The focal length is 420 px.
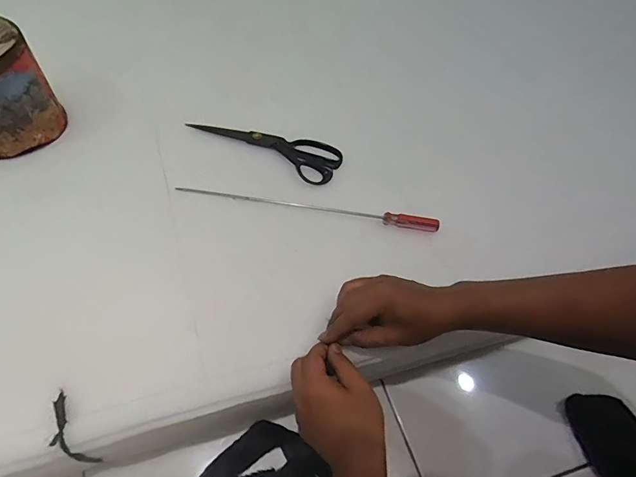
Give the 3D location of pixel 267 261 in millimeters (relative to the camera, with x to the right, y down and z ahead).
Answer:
(-65, 29, 522)

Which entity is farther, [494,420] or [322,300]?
[494,420]

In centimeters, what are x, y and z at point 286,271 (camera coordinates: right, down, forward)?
(-4.1, 4.1, 52.3)

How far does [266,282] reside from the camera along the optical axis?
20.08 inches

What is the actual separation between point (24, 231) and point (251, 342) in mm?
328

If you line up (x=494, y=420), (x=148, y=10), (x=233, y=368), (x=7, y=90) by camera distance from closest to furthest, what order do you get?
1. (x=233, y=368)
2. (x=7, y=90)
3. (x=494, y=420)
4. (x=148, y=10)

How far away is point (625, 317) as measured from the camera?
0.38 metres

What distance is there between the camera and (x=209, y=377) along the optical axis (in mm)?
447

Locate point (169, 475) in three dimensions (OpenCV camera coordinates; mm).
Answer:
(-181, 287, 491)

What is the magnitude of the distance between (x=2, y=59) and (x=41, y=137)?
119 mm

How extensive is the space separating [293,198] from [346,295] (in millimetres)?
193

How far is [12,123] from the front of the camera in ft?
1.76

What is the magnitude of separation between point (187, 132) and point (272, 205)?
0.20 metres

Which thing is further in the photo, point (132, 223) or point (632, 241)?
point (632, 241)

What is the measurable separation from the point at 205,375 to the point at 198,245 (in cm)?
15.7

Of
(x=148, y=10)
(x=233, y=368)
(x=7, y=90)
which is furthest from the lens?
(x=148, y=10)

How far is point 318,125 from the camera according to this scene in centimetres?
74.2

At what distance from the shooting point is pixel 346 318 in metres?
0.45

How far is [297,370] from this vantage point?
17.01 inches

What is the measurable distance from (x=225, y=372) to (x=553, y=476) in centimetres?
43.7

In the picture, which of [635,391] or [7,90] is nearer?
[7,90]

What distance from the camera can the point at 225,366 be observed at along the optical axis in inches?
17.78

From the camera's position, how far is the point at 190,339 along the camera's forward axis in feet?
1.51
